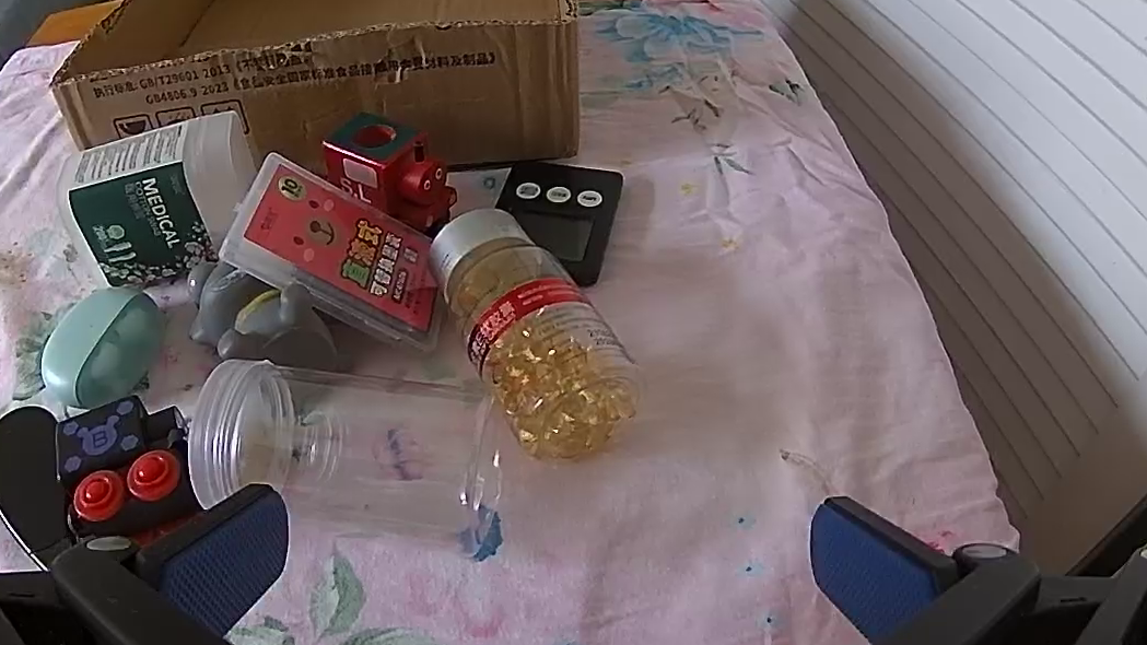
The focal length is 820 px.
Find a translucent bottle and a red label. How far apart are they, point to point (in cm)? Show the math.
Translucent bottle: pixel (558, 371), depth ≈ 25.5 cm
Red label: pixel (534, 296), depth ≈ 26.9 cm
Difference in the image plane ≈ 2.5 cm
Depth difference = 26.9 − 25.5 = 1.4 cm
Total distance = √(difference in the image plane² + depth difference²) = √(2.5² + 1.4²) = 2.9 cm
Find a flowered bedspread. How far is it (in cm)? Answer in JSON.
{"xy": [648, 583], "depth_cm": 24.3}
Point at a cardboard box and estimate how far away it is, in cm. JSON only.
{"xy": [424, 6], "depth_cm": 48.9}
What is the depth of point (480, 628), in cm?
23.5
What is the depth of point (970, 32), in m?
0.444
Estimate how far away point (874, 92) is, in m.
0.568
